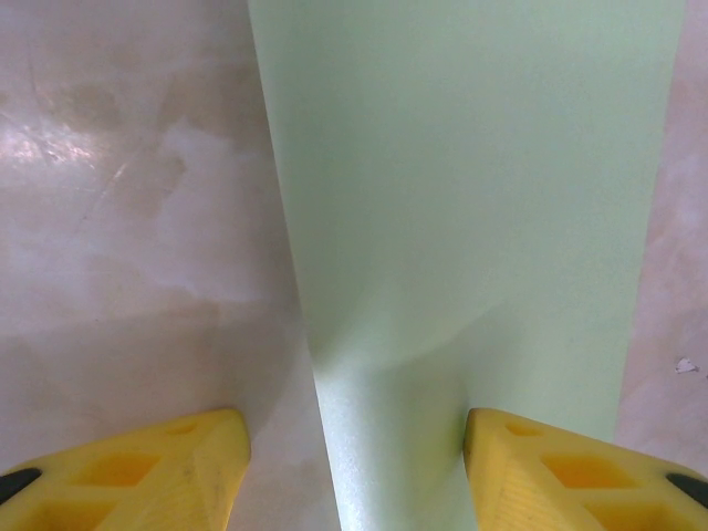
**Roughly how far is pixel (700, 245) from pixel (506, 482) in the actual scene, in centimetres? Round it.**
10

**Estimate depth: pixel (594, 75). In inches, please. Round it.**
4

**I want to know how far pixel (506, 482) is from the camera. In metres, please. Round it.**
0.07

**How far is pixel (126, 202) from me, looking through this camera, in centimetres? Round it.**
7

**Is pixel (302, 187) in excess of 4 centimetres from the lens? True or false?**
True

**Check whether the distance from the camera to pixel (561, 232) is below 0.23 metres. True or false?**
True

